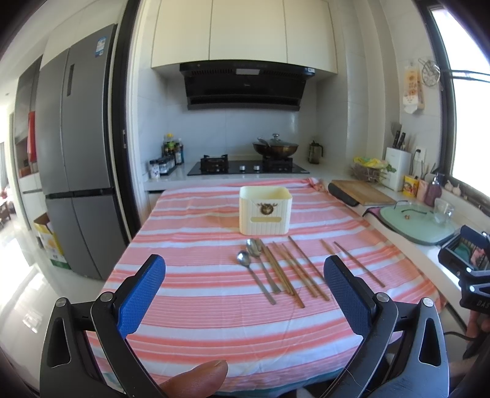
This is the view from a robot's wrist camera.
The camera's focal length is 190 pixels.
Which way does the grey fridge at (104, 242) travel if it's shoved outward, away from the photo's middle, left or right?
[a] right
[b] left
b
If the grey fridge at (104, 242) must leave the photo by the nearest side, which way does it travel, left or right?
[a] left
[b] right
a
